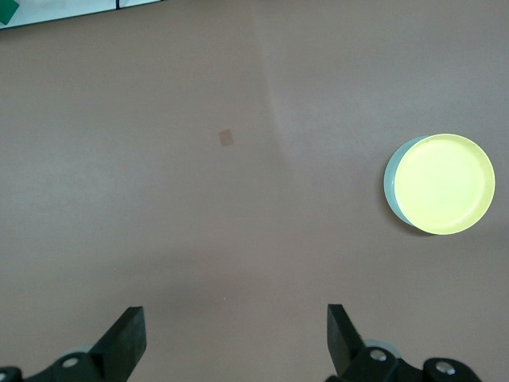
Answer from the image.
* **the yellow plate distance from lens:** 579 millimetres.
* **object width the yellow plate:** 182 millimetres.
